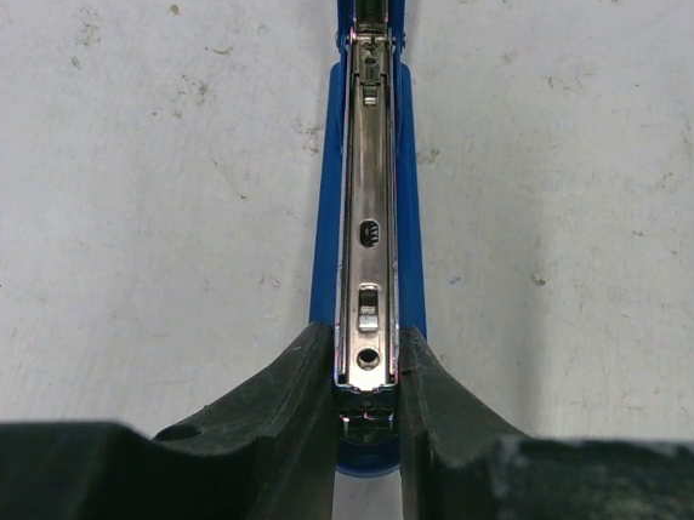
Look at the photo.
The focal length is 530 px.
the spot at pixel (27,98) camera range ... 8.5 inches
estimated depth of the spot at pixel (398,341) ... 5.0 inches
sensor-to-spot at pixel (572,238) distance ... 7.7 inches
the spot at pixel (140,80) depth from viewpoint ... 8.6 inches
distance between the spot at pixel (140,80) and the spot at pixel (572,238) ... 7.1 inches
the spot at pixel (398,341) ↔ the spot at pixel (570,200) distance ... 4.5 inches
